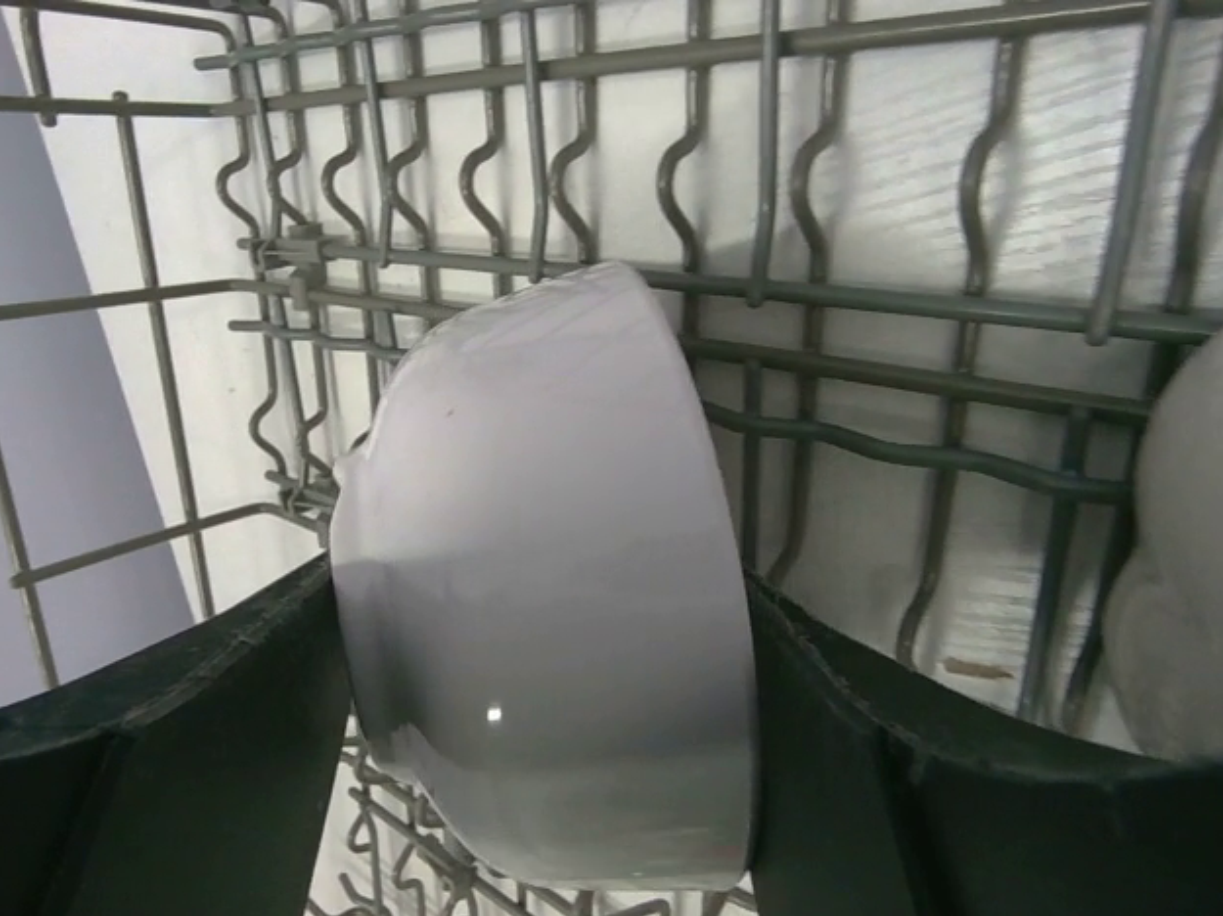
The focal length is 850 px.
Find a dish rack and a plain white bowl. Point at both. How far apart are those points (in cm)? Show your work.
Dish rack: pixel (824, 314), depth ≈ 16.2 cm
Plain white bowl: pixel (535, 566), depth ≈ 10.4 cm
Difference across the image ≈ 6.8 cm
Depth difference = 16.2 − 10.4 = 5.8 cm
Distance = √(difference across the image² + depth difference²) = √(6.8² + 5.8²) = 8.9 cm
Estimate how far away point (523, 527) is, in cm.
10.5
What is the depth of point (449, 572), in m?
0.108
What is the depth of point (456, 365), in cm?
12.1
